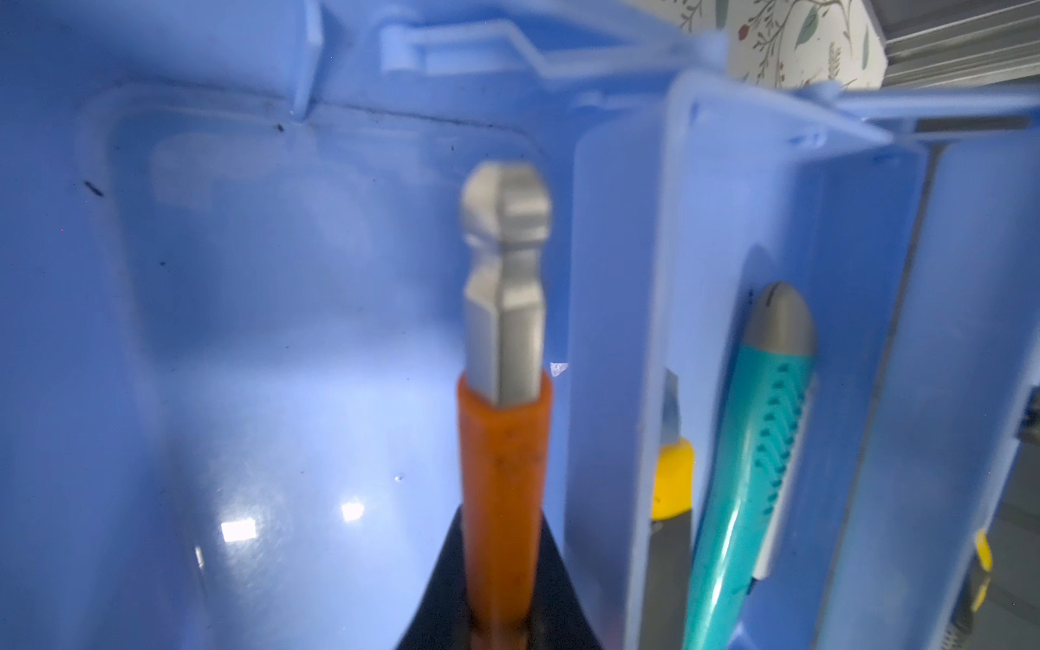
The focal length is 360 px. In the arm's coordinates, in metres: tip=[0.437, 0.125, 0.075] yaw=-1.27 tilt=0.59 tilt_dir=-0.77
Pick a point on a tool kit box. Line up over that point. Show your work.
Tool kit box: pixel (240, 152)
Spot straight below the gripper: (417, 424)
Offset right in the image ≈ -0.047 m
Offset up in the image ≈ 0.090 m
Image right, in the arm's axes = (cos(yaw), sin(yaw)) = (cos(-1.27), sin(-1.27)) = (0.296, -0.955)
Image up, in the arm's axes = (-sin(yaw), cos(yaw)) = (0.955, 0.296)
Move = offset right × image right + offset up × image up = -0.047 × (0.296, -0.955) + 0.090 × (0.955, 0.296) = (0.072, 0.072) m
Target = tip + move = (0.437, 0.125) + (0.072, 0.072) = (0.509, 0.197) m
Length of the move = √(0.072² + 0.072²) = 0.102 m
Lined up to begin with (within 0.02 m)? 0.102 ≥ 0.02, so no
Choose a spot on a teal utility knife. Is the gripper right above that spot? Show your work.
Teal utility knife: pixel (778, 346)
Spot straight below the gripper: (417, 424)
Offset right in the image ≈ 0.082 m
Offset up in the image ≈ 0.038 m
Image right, in the arm's axes = (cos(yaw), sin(yaw)) = (cos(-1.27), sin(-1.27)) = (0.296, -0.955)
Image up, in the arm's axes = (-sin(yaw), cos(yaw)) = (0.955, 0.296)
Move = offset right × image right + offset up × image up = 0.082 × (0.296, -0.955) + 0.038 × (0.955, 0.296) = (0.061, -0.067) m
Target = tip + move = (0.437, 0.125) + (0.061, -0.067) = (0.498, 0.058) m
Length of the move = √(0.061² + (-0.067)²) = 0.091 m
Lined up (within 0.02 m)? 0.091 ≥ 0.02, so no
